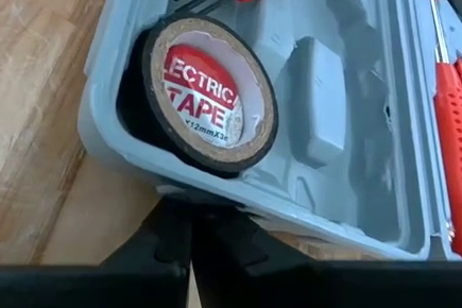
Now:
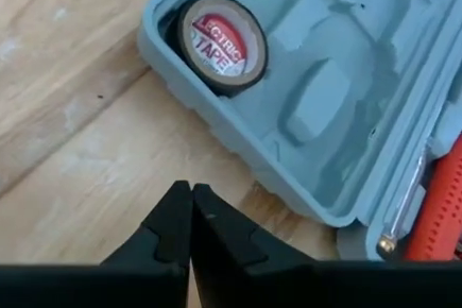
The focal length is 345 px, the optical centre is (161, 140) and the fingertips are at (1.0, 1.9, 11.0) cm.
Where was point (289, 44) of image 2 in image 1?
[283, 47]
